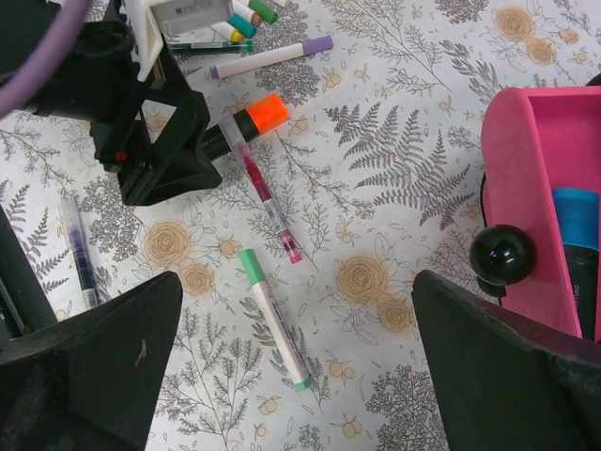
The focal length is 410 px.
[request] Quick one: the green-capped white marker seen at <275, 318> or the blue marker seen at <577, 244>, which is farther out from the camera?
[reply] green-capped white marker
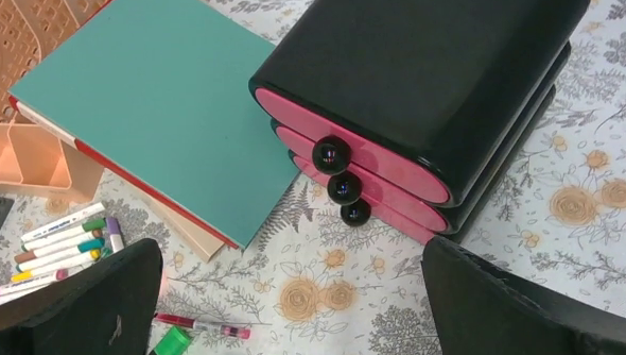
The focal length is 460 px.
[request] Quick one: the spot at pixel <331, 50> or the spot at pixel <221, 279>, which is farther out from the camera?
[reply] spot at pixel <221, 279>
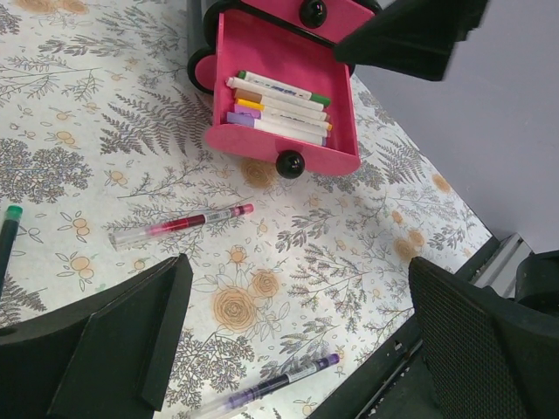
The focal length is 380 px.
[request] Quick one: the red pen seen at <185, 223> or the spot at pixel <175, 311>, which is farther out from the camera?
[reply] red pen seen at <185, 223>
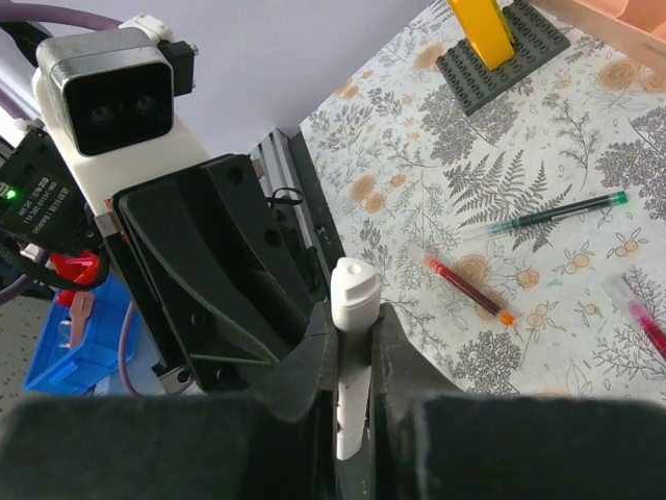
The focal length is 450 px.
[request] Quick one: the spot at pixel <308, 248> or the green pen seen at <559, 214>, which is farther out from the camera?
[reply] spot at pixel <308, 248>
